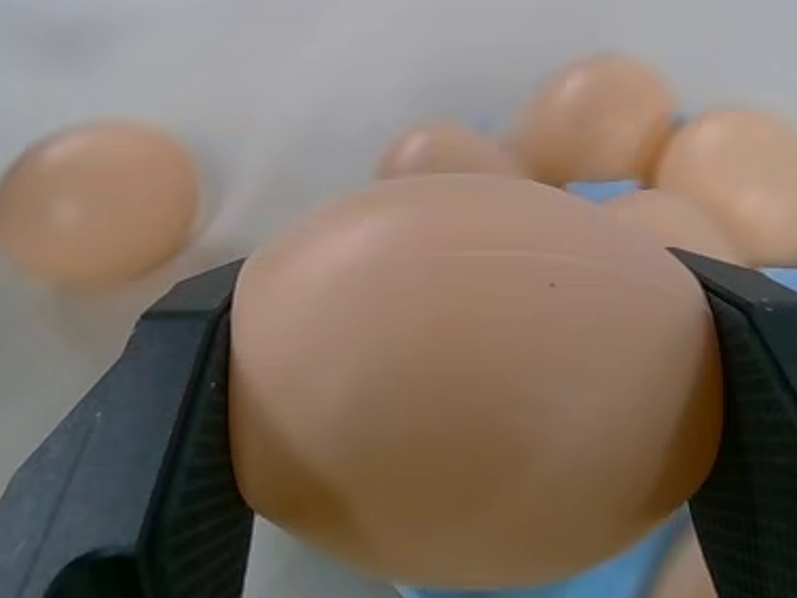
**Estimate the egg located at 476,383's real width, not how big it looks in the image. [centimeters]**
4.5 centimetres

